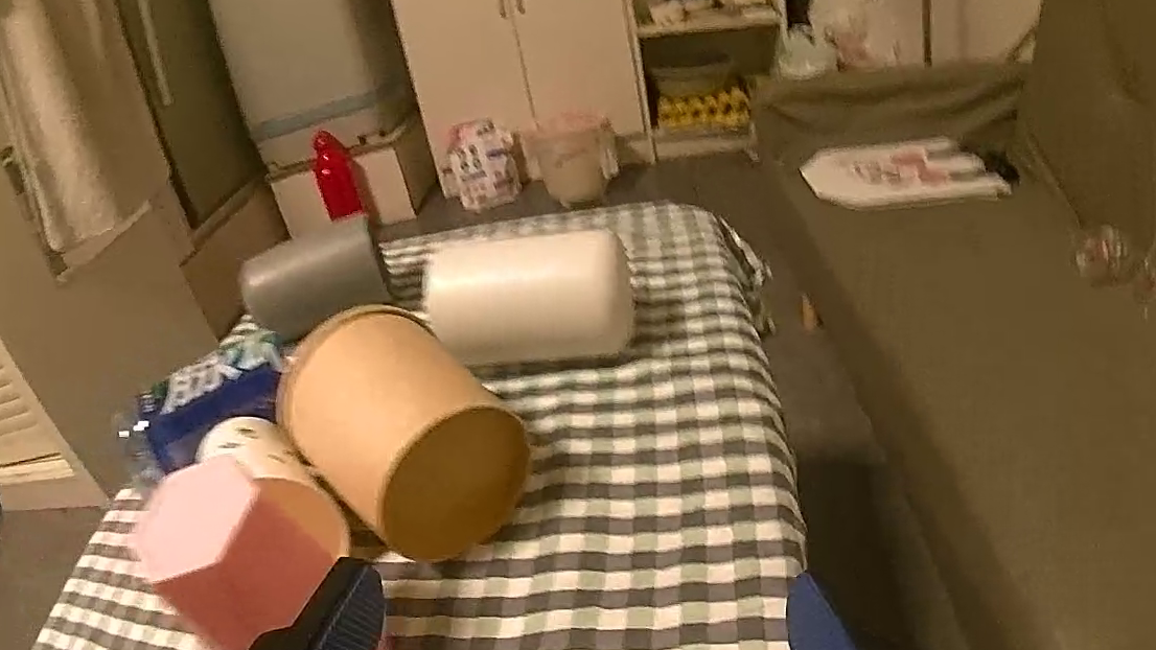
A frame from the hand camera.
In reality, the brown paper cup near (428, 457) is 7.1 cm wide.
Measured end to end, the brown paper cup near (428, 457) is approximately 11.9 cm.
